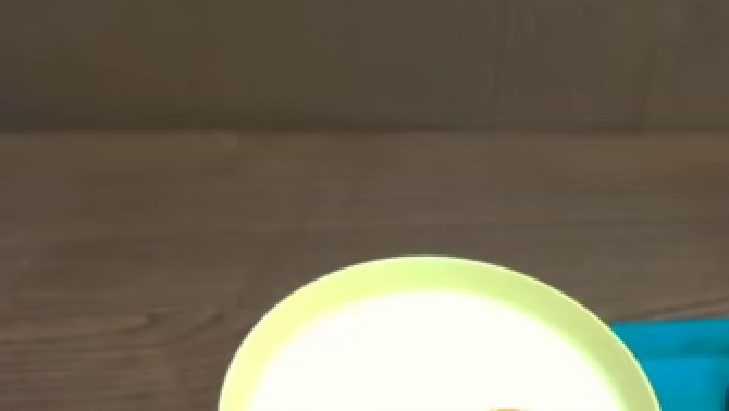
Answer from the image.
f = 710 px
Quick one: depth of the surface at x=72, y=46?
594 mm
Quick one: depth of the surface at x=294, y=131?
626 mm
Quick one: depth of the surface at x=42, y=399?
344 mm
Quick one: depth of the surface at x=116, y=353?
373 mm
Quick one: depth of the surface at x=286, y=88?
614 mm
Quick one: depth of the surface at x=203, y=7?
578 mm
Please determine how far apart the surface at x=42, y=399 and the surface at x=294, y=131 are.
333 mm
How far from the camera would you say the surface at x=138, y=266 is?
443 mm
